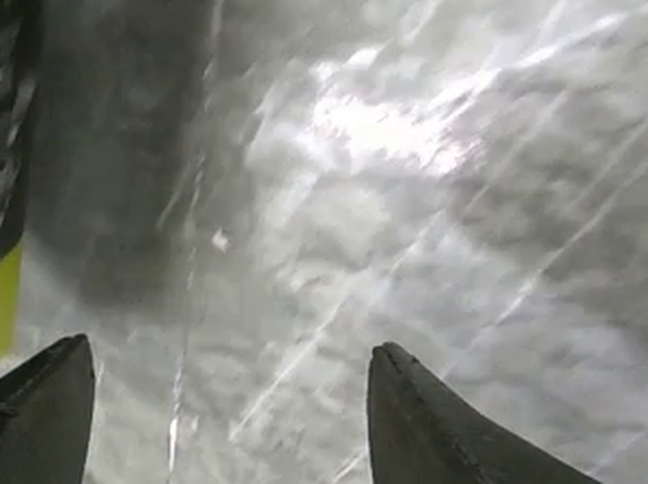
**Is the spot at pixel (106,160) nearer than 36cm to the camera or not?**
yes

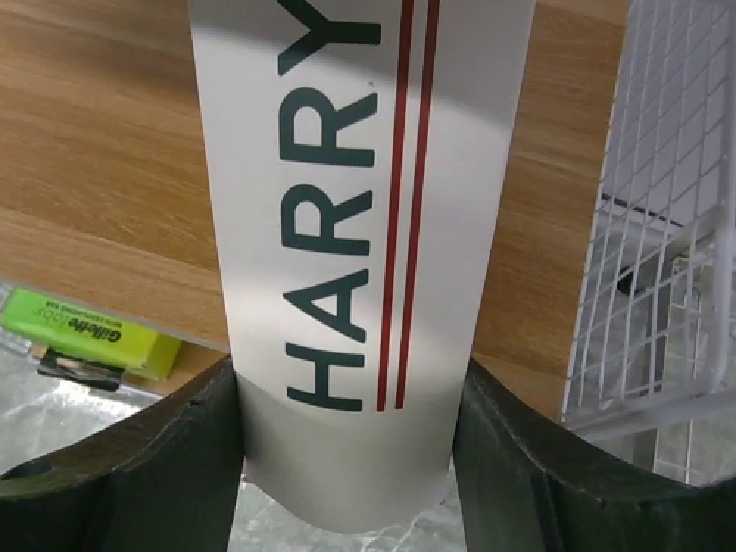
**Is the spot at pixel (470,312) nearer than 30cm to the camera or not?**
yes

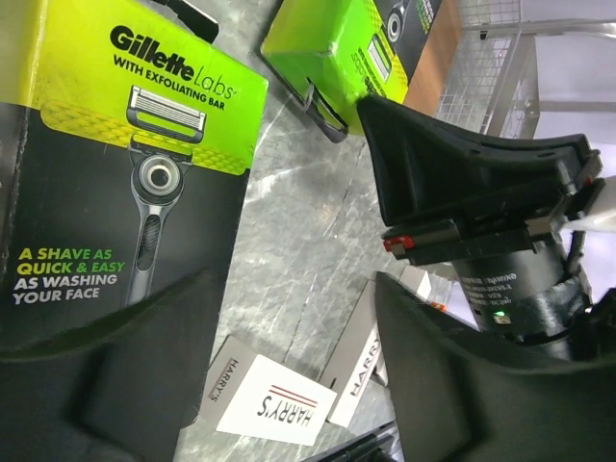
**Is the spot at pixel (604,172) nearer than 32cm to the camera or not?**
no

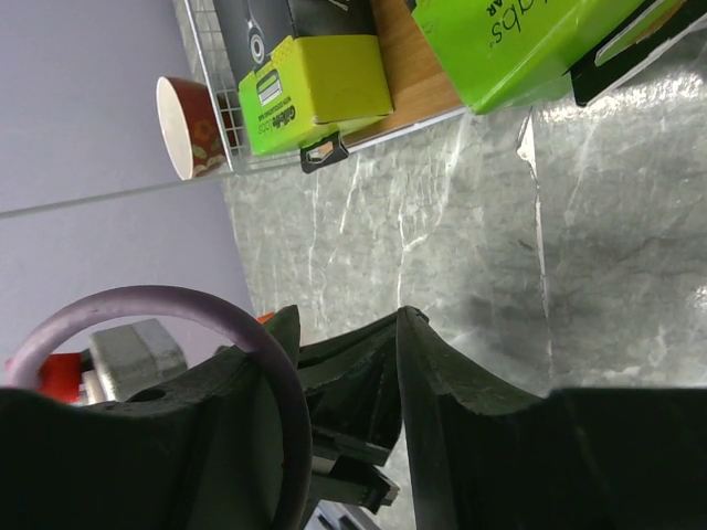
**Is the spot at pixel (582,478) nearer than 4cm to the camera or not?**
yes

